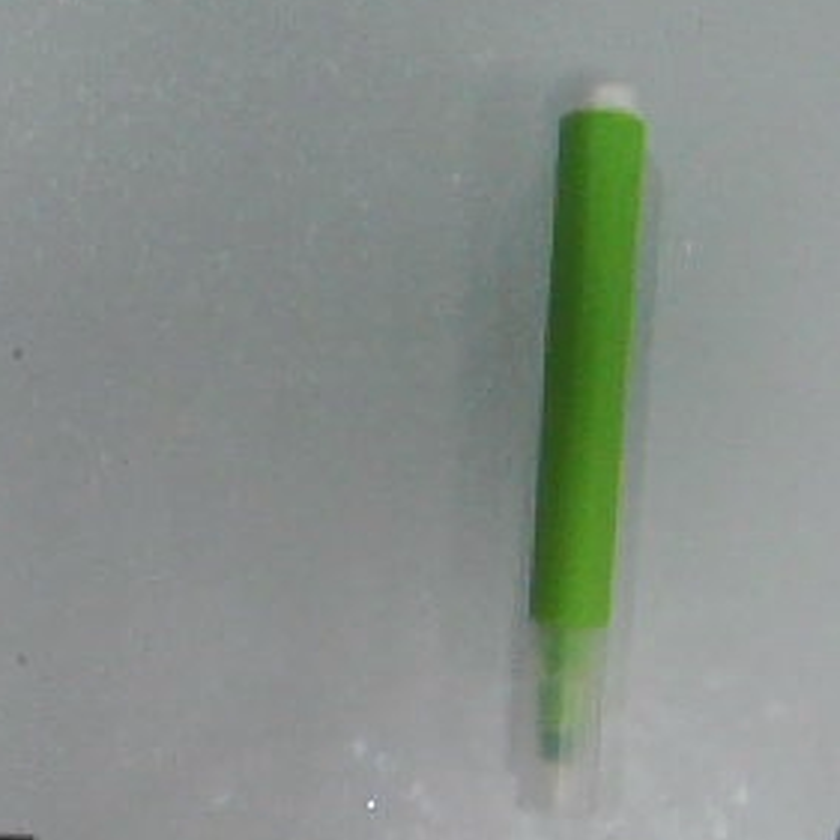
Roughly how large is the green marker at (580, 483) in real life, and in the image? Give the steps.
Actual span ≈ 13.0 cm
Opposite edges: (563, 764), (605, 86)
Span in the image = √((605 − 563)² + (764 − 86)²) = 679 px
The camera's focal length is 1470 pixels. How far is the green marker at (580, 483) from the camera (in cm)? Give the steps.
Distance from the camera = focal length × actual span ÷ span in the image = 1470 × 13.0 ÷ 679 = 28.1 cm
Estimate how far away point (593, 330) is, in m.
0.27
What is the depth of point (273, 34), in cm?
28.6
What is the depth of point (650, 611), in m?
0.28
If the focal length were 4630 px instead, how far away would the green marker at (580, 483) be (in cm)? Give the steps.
Distance from the camera = focal length × actual span ÷ span in the image = 4630 × 13.0 ÷ 679 = 88.6 cm
